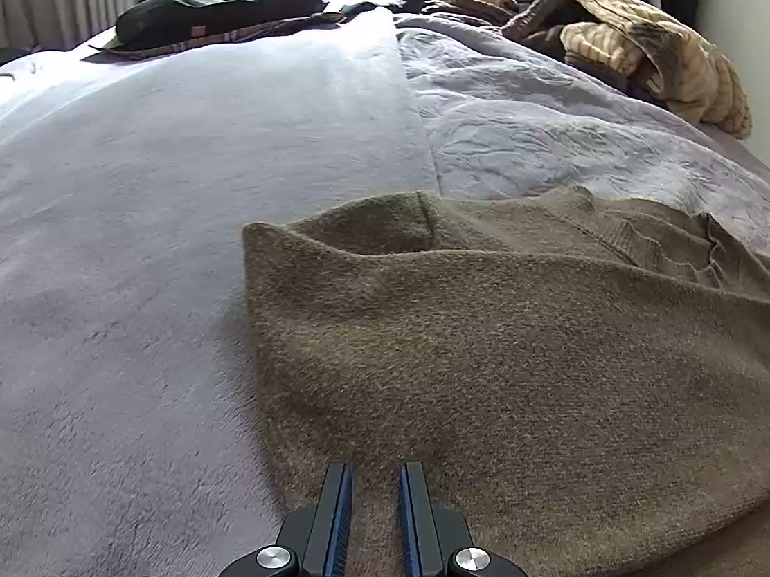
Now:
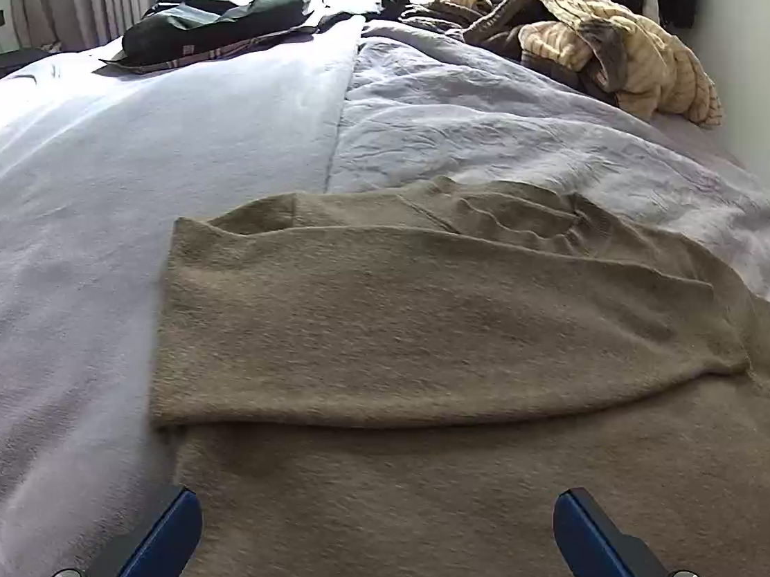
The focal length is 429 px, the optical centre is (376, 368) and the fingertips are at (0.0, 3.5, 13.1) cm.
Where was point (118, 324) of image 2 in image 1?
[167, 408]
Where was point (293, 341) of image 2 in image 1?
[517, 457]
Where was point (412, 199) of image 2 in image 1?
[569, 216]
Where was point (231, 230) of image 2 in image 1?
[337, 244]
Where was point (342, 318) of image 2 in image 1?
[567, 405]
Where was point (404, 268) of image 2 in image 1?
[610, 321]
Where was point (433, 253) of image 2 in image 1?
[630, 297]
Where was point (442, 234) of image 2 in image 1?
[630, 269]
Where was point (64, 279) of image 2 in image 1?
[59, 321]
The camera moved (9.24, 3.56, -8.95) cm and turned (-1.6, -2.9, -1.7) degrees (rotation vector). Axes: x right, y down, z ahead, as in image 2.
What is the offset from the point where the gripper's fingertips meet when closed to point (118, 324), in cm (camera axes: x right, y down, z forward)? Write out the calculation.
Same point in image 1: (167, 408)
Lens distortion: too large to triangulate
Estimated depth ≈ 22.2 cm
Right of the camera ≈ -15.4 cm
Down from the camera ≈ -2.6 cm
Offset = (right, down, depth) − fingertips = (-15.4, -2.6, 22.2) − (0.0, 3.5, 13.1) = (-15.4, -6.1, 9.1) cm
Between the fingers? no
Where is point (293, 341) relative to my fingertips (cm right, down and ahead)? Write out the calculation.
Same point in image 1: (517, 457)
Lens distortion: small
Corrected for the turn = (517, 457) rotated by (1.6, 2.9, 1.7) degrees = (538, 451)
Parallax in x = 538 − 293 = 245 px
Pixels from centre = 538 − 376 = 162 px
Depth = (focal length × move right − pixels from centre × move ahead) ÷ parallax = (429 × 9.24 − 162 × (-8.95)) ÷ 245 = (3963.96 − (-1449.9)) ÷ 245 = 5413.86 ÷ 245 = 22.1 cm
Right of the camera = (x − centre x) × depth ÷ focal length = (293 − 376) × 22.1 ÷ 429 = -4.3 cm
Down from the camera = (y − centre y) × depth ÷ focal length = (341 − 368) × 22.1 ÷ 429 = -1.4 cm
Offset = (right, down, depth) − fingertips = (-4.3, -1.4, 22.1) − (0.0, 3.5, 13.1) = (-4.3, -4.9, 9.0) cm
Between the fingers? no
